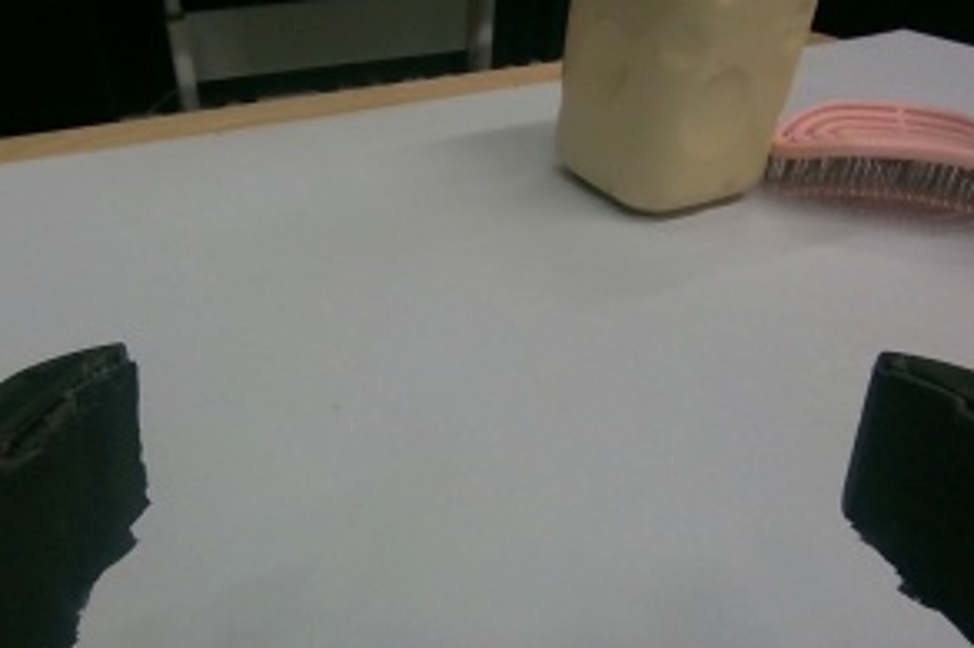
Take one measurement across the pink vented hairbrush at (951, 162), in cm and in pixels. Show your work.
Real size ≈ 4.6 cm
Edge pixels: (945, 207), (959, 115)
Size in the image = √((959 − 945)² + (207 − 115)²) = 93 px
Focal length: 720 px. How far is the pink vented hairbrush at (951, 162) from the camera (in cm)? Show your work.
Depth = focal length × real size / size in the image = 720 × 4.6 / 93 = 35.6 cm
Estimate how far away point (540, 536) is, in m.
0.192
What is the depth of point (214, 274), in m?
0.292
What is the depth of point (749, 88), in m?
0.306
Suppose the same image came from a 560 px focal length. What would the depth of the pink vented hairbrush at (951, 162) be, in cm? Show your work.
Depth = focal length × real size / size in the image = 560 × 4.6 / 93 = 27.7 cm
